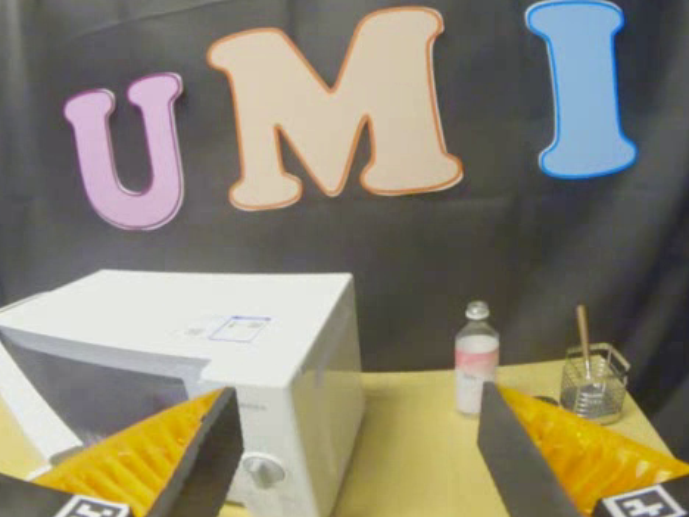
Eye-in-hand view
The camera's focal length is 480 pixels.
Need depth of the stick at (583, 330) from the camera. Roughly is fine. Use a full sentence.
The depth at the stick at (583, 330) is 59 cm.

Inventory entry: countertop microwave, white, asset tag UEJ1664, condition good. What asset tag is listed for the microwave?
UEJ1664

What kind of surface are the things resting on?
A yellowish, wood-colored tabletop

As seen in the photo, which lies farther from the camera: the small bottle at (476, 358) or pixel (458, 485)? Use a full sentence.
Between pixel (458, 485) and the small bottle at (476, 358), the one that lies farther from the camera is the small bottle at (476, 358).

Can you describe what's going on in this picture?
A white microwave sits on the left of a table, with a bottle and a small wire basket holding a utensil to the right. Behind them hangs a dark cloth with large colorful letters spelling UMI. Two orange and black gripper fingers reach in from the bottom corners.

